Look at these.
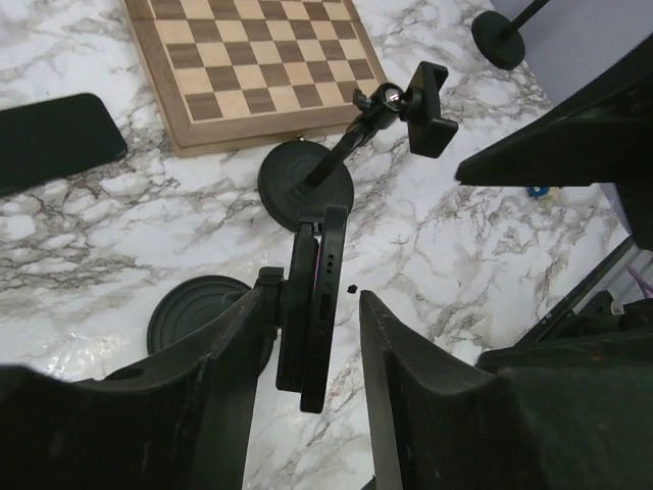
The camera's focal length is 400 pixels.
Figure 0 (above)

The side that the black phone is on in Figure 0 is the left.
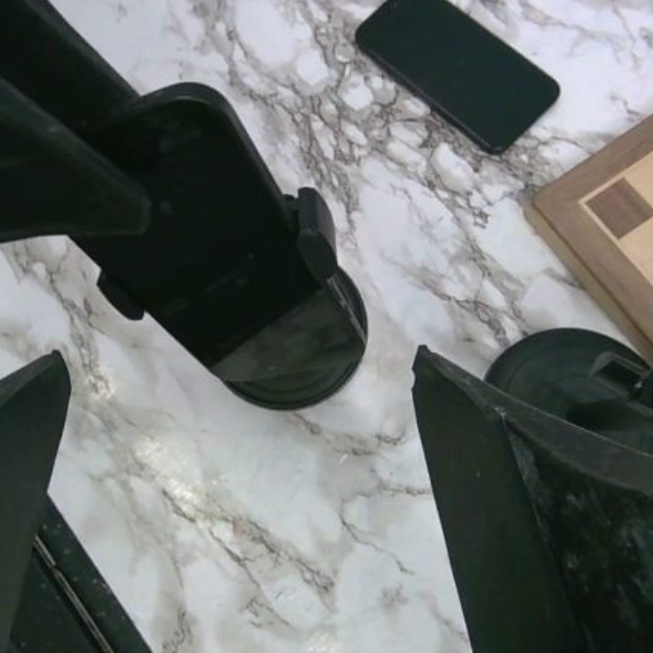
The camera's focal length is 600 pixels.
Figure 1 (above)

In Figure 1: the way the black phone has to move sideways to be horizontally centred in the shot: left.
